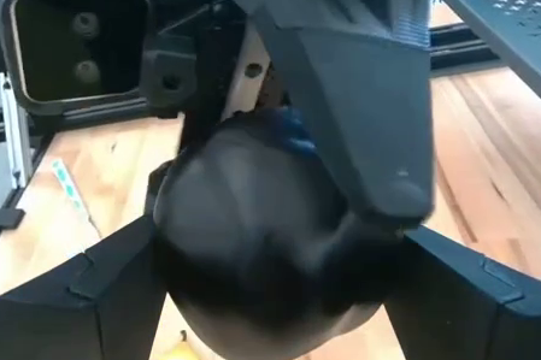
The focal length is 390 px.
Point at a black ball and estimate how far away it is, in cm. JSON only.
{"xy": [275, 264], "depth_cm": 6.8}
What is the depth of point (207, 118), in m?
0.148
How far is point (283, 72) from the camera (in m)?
0.073
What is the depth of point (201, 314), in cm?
7.5
